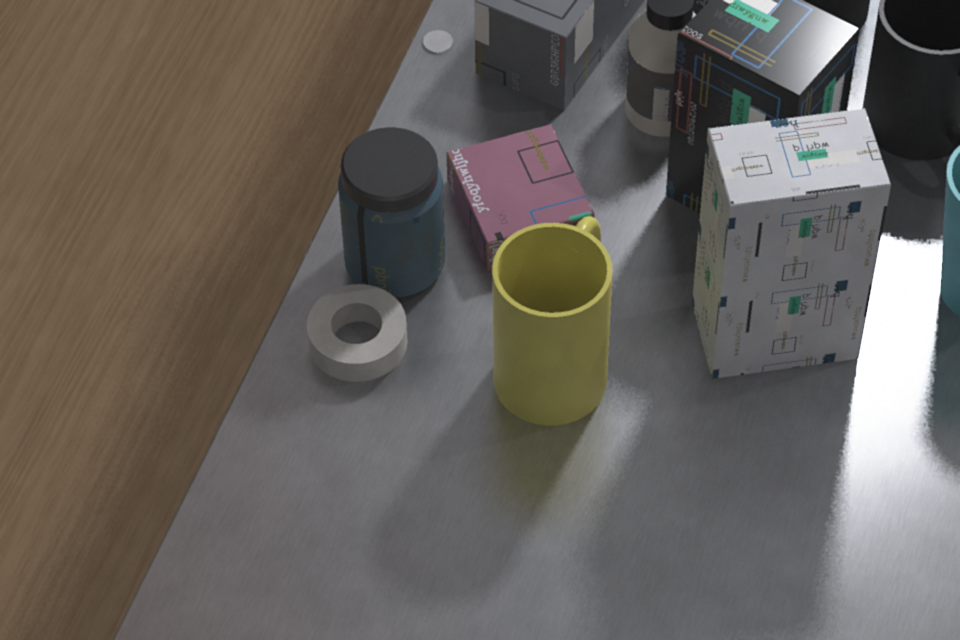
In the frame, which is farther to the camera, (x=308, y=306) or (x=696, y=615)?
(x=308, y=306)

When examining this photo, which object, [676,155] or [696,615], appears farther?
[676,155]

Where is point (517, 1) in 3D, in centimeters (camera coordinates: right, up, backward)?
(2.5, 20.9, -167.4)

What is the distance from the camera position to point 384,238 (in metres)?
1.563

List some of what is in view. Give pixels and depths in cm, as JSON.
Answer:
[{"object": "box", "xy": [514, 187], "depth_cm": 163.3}]

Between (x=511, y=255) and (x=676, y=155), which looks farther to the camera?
(x=676, y=155)

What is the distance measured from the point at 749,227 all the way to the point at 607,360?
142 mm

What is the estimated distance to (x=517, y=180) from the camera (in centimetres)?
163.6

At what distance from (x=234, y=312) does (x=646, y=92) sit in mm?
975

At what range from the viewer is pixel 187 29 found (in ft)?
9.188

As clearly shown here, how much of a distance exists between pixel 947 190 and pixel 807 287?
10.6cm

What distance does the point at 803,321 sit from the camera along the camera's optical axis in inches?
60.74

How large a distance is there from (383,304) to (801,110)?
0.936ft

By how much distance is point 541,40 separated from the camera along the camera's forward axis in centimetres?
166.9

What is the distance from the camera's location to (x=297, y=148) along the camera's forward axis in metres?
2.695

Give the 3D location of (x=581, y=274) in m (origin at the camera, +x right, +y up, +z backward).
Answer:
(0.061, 0.027, -1.537)

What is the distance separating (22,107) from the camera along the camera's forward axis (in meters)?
2.734

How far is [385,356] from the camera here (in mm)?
1567
